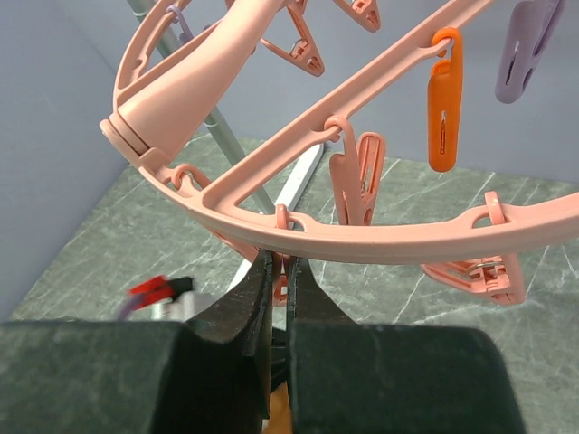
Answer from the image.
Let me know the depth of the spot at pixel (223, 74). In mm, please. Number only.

163

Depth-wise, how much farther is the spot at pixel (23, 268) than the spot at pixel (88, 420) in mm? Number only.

698

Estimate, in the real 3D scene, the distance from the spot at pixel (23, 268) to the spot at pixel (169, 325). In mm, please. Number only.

890

